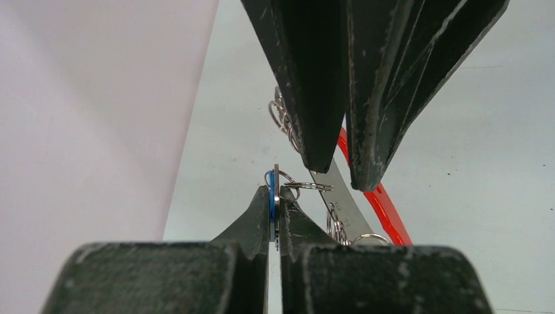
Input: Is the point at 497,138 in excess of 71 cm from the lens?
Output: Nope.
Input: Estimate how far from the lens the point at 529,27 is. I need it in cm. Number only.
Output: 30.9
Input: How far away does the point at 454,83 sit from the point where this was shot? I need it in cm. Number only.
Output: 34.4
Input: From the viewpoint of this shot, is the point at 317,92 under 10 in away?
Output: Yep.
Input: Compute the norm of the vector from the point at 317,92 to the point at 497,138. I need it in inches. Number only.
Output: 12.0
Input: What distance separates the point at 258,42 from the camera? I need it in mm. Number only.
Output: 591
